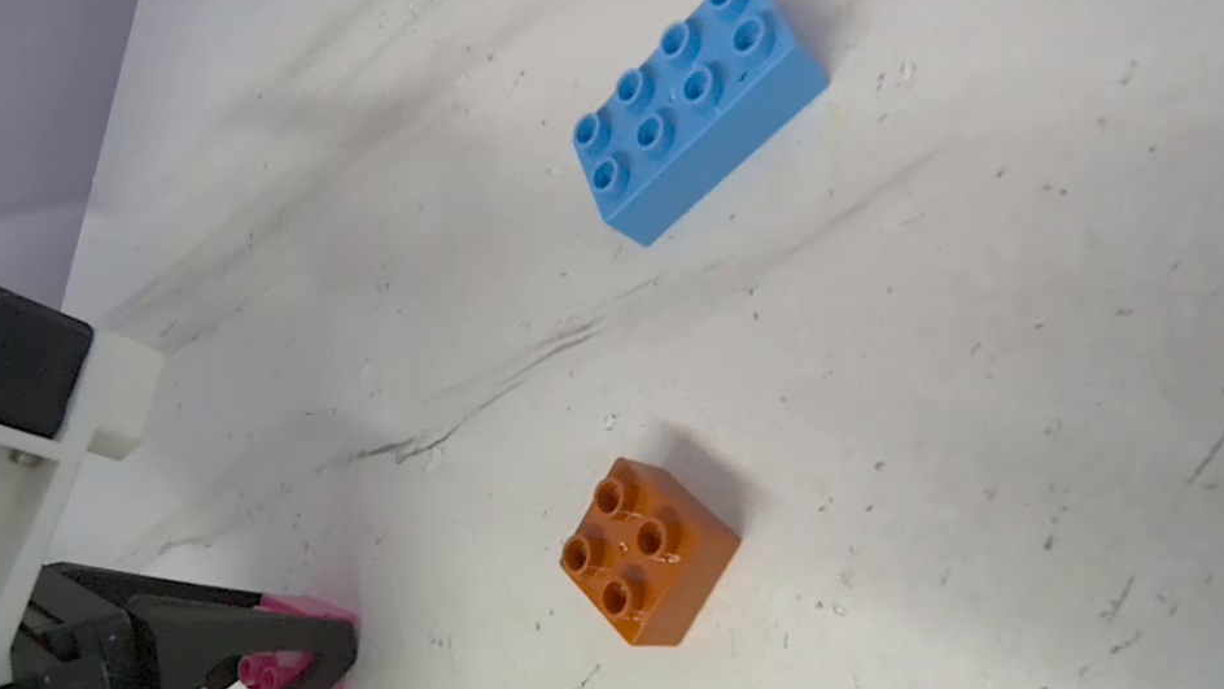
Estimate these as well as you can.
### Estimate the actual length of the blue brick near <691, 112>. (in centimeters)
6.2

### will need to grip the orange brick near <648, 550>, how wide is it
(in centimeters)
3.6

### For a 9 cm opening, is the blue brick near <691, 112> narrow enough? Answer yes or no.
Yes.

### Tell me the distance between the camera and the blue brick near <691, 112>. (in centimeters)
22.3

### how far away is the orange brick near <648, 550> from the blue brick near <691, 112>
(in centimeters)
10.4

